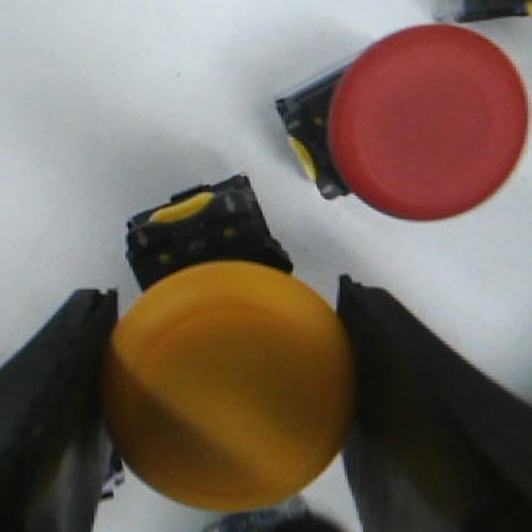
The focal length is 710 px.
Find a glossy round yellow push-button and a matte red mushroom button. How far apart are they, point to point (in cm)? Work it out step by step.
Glossy round yellow push-button: at (227, 401), depth ≈ 10.6 cm
Matte red mushroom button: at (426, 120), depth ≈ 13.3 cm
Difference in the image plane ≈ 5.8 cm
Depth difference = 13.3 − 10.6 = 2.7 cm
Distance = √(difference in the image plane² + depth difference²) = √(5.8² + 2.7²) = 6.4 cm
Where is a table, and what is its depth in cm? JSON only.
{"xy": [52, 77], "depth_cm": 20.2}
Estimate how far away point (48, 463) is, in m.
0.081
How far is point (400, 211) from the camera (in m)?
0.137
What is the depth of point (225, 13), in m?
0.202
